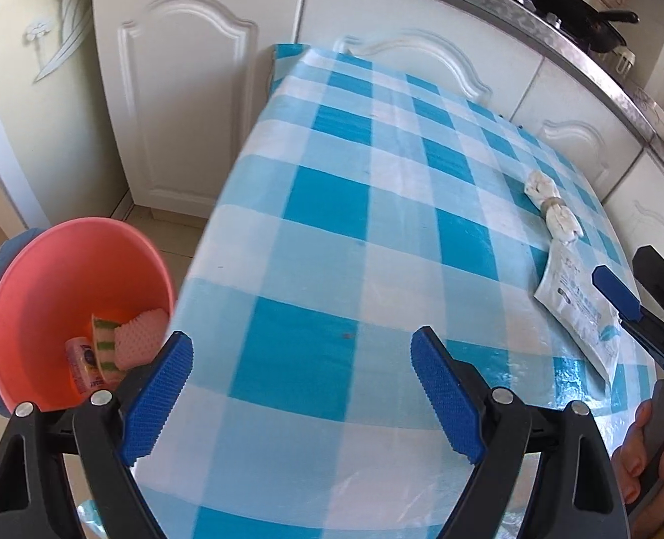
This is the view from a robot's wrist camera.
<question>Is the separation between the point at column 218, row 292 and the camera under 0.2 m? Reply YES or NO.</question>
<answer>YES</answer>
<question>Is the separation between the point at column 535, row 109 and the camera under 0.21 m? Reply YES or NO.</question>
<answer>NO</answer>
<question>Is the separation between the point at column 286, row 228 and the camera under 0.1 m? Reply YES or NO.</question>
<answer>NO</answer>
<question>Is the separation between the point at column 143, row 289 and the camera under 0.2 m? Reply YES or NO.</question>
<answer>NO</answer>
